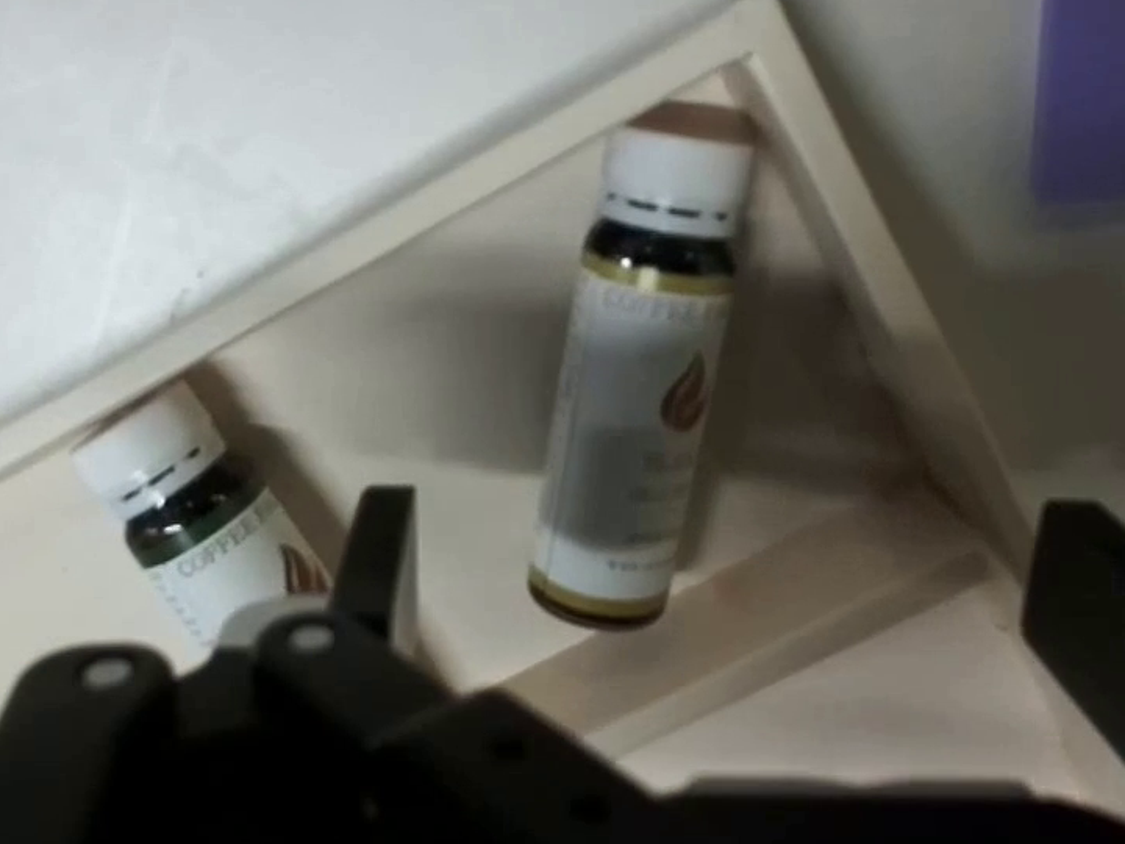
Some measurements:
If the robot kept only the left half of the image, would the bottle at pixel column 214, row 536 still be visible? yes
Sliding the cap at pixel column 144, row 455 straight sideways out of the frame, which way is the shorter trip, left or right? left
